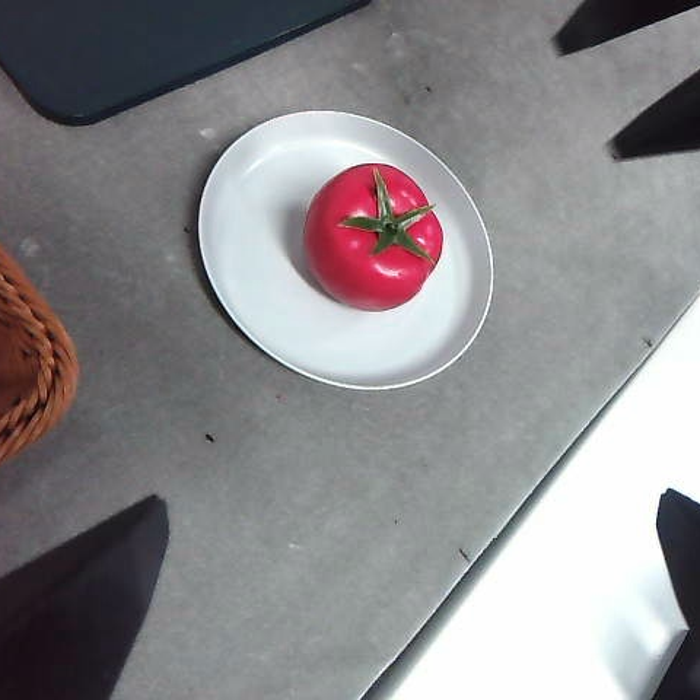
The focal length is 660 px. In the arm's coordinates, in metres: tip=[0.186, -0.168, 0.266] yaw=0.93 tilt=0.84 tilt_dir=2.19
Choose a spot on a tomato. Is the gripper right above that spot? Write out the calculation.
Tomato: pixel (372, 241)
Where the gripper would land: (258, 605)
Gap right in the picture ≈ 0.036 m
Gap up in the picture ≈ 0.184 m
Picture right, in the arm's axes = (cos(yaw), sin(yaw)) = (cos(0.93), sin(0.93)) = (0.598, 0.802)
Picture up, in the arm's axes = (-sin(yaw), cos(yaw)) = (-0.802, 0.598)
Move = gap right · picture right + gap up · picture up = 0.036 · (0.598, 0.802) + 0.184 · (-0.802, 0.598) = (-0.126, 0.139) m
Goal = tip + move = (0.186, -0.168) + (-0.126, 0.139) = (0.060, -0.029) m
Distance to move = √((-0.126)² + 0.139²) = 0.188 m
Lined up (within 0.02 m)? 0.188 ≥ 0.02, so no
